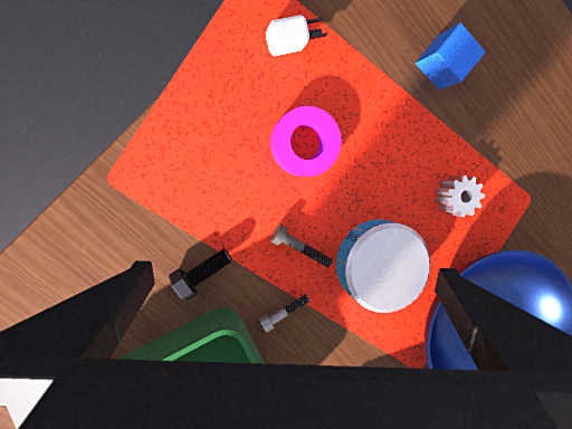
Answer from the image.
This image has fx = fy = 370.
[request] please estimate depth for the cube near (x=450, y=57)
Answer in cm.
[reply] 32.8cm.
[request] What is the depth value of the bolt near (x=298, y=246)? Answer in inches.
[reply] 13.5in.
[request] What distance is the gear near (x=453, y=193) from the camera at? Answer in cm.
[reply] 35.8cm.
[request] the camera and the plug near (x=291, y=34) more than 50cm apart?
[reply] No.
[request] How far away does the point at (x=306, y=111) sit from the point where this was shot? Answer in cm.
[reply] 32.4cm.
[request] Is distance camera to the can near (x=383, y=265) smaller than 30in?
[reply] Yes.
